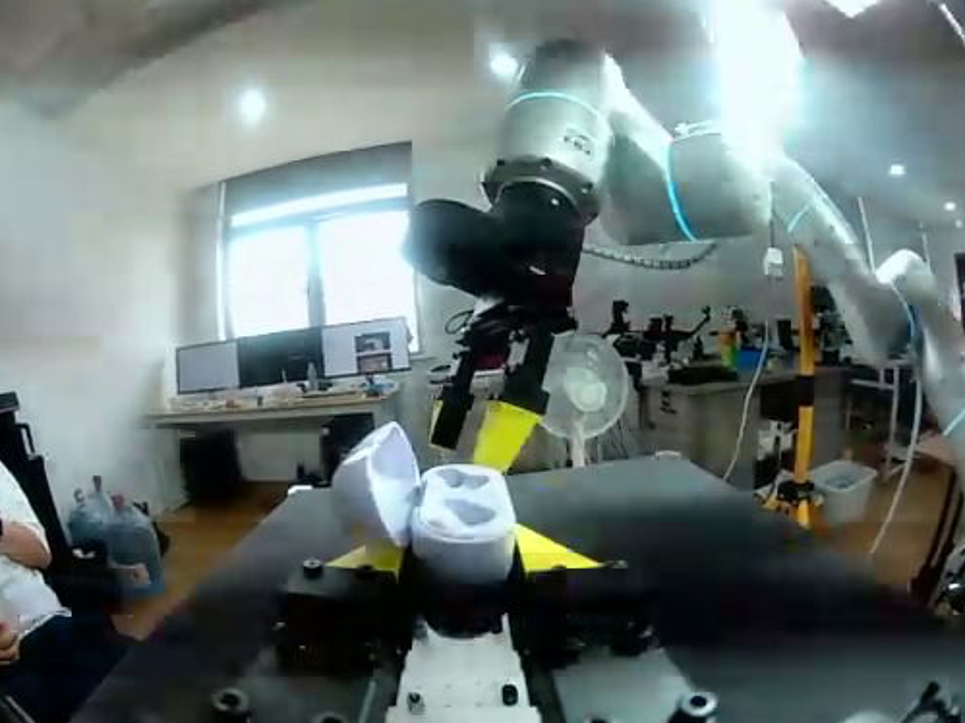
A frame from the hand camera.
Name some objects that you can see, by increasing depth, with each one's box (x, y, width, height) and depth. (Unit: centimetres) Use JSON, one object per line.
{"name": "white electric fan", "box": [541, 333, 89, 133], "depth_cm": 108.3}
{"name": "white desk", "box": [147, 389, 251, 40], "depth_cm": 207.4}
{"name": "computer monitor", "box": [176, 340, 64, 54], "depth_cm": 246.4}
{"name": "computer monitor", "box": [238, 327, 87, 60], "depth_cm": 247.9}
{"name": "computer monitor", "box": [323, 317, 87, 62], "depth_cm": 250.2}

